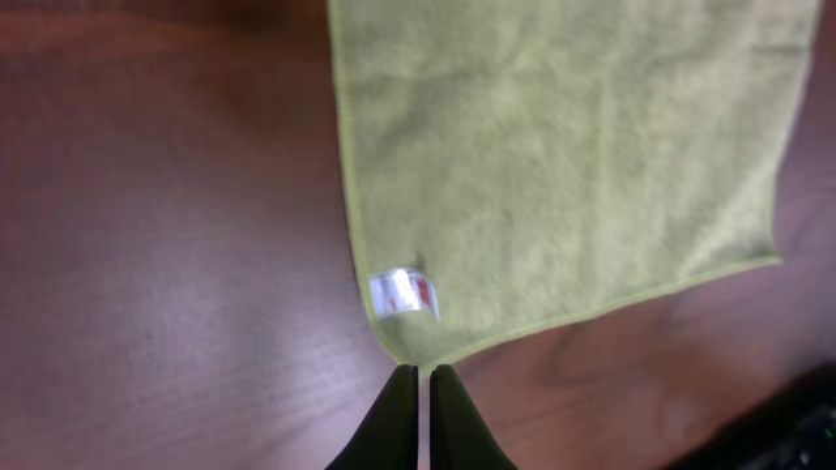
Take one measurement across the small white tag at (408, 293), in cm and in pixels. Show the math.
True size ≈ 3.4 cm
Endpoints: (371, 293), (434, 293)
Size in pixels = 434 − 371 = 63 px
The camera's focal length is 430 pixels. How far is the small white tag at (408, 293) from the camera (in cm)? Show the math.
Depth = focal length × true size ÷ size in pixels = 430 × 3.4 ÷ 63 = 23.2 cm
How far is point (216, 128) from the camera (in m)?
0.170
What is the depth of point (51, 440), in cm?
18.2
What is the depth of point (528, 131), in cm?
22.0
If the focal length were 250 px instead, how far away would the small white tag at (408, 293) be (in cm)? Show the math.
Depth = focal length × true size ÷ size in pixels = 250 × 3.4 ÷ 63 = 13.5 cm
